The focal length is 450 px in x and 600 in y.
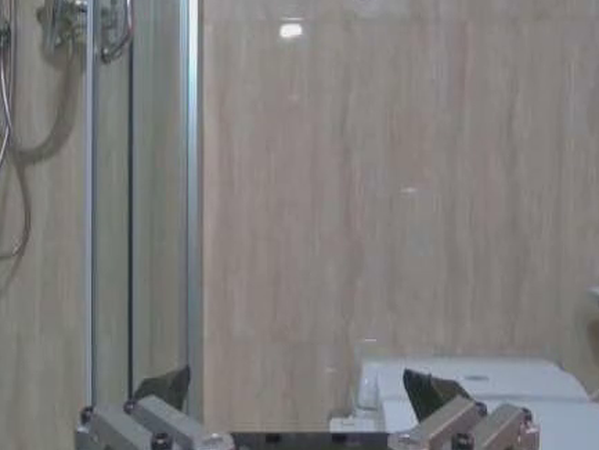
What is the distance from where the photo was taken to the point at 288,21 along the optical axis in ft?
3.661

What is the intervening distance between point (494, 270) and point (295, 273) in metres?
0.465

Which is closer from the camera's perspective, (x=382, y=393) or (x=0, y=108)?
(x=382, y=393)

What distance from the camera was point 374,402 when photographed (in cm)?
88.0

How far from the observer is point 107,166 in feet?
2.163

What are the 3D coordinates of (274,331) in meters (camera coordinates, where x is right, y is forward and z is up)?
(-0.063, 1.074, -0.191)

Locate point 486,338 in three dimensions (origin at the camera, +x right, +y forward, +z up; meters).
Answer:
(0.429, 1.051, -0.197)

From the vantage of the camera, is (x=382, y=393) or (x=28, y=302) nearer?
(x=382, y=393)

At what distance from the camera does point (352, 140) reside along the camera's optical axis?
1099 mm

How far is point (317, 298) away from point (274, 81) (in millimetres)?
412

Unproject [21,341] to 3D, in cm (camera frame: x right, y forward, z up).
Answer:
(-70.1, 109.0, -21.9)

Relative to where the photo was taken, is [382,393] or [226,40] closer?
[382,393]

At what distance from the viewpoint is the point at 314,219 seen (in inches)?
43.02

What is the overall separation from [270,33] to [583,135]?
760mm

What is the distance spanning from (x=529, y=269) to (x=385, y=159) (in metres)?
0.381

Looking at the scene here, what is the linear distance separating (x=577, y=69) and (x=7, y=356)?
4.859 ft

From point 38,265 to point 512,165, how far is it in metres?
1.173

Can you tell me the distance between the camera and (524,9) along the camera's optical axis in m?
1.102

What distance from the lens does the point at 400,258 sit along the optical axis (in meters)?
1.077

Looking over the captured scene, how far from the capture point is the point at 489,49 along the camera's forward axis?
43.23 inches

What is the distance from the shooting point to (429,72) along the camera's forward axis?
3.611 ft
